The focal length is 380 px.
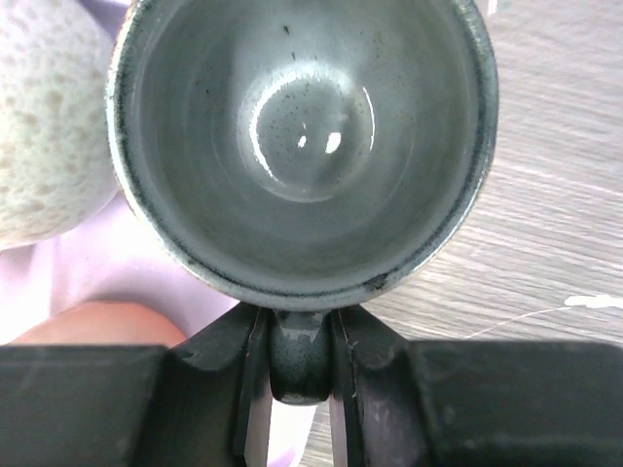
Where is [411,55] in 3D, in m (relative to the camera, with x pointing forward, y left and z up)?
(0.092, -0.026, 0.044)

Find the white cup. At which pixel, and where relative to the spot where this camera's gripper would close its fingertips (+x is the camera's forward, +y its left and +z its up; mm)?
(49,126), offset (-46, 68, 48)

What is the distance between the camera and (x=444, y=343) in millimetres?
35

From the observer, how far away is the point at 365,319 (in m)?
0.10

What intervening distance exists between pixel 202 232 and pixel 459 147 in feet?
0.20

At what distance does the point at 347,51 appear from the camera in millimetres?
103

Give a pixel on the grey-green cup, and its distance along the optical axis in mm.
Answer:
(302, 136), 116 mm

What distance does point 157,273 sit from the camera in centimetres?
18.4

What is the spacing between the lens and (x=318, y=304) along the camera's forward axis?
0.08 meters

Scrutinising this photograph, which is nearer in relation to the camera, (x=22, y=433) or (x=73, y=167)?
(x=22, y=433)

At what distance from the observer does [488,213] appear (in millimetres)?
174

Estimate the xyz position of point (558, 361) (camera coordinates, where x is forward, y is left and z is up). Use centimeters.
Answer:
(3.3, -2.2, -1.1)

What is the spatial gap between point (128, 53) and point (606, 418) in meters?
0.09

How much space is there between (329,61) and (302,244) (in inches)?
2.07

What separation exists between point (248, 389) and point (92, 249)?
0.484ft

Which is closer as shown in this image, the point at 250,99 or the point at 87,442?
the point at 87,442

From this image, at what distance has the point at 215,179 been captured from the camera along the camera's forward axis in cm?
10.4

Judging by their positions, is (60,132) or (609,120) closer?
(60,132)

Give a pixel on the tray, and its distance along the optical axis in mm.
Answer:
[88,277], 186 mm

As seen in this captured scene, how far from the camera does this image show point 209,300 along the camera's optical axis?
0.609ft
